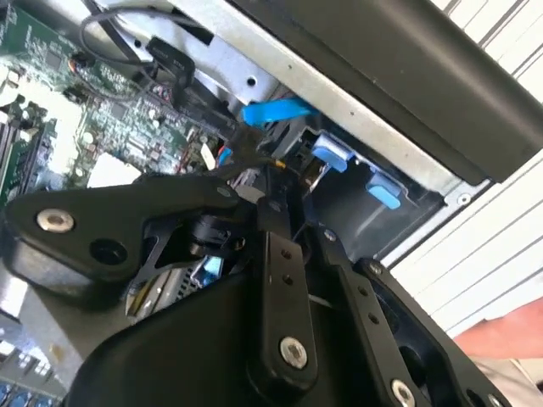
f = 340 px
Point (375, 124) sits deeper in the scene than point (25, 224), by 6 cm.
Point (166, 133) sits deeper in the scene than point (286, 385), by 23 cm.
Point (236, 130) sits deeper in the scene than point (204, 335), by 5 cm.
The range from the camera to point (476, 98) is 12 cm.
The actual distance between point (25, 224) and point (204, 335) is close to 4 cm.
